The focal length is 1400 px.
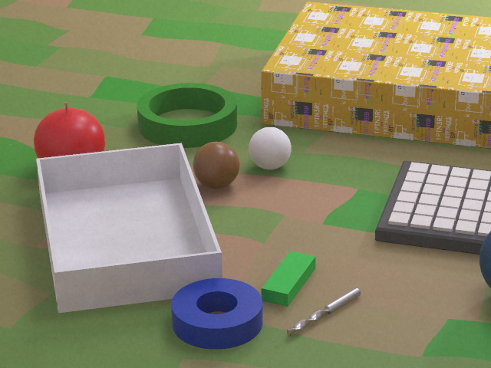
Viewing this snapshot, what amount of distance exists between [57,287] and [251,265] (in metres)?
0.167

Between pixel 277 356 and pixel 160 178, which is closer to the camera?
pixel 277 356

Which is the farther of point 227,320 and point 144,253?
point 144,253

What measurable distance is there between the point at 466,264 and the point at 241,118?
33.9 cm

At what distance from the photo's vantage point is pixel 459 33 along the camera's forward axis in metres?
1.449

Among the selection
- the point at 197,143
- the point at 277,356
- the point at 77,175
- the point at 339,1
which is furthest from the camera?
the point at 339,1

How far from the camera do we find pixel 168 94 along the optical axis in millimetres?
1421

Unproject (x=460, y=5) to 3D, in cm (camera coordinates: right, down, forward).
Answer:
(25.7, -21.3, 167.3)

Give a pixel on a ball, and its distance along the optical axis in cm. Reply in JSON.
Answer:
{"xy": [269, 148], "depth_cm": 129.1}

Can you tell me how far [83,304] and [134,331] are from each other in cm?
5.3

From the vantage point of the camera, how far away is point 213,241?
113.0cm

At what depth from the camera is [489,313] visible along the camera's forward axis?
110.0cm

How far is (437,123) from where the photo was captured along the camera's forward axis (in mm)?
1348

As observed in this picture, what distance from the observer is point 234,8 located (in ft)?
5.502

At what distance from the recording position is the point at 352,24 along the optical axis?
1.473m

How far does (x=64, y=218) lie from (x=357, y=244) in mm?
258

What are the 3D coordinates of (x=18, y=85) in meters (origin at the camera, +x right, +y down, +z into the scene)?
(-0.242, -0.105, 1.493)

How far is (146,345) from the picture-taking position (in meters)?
1.069
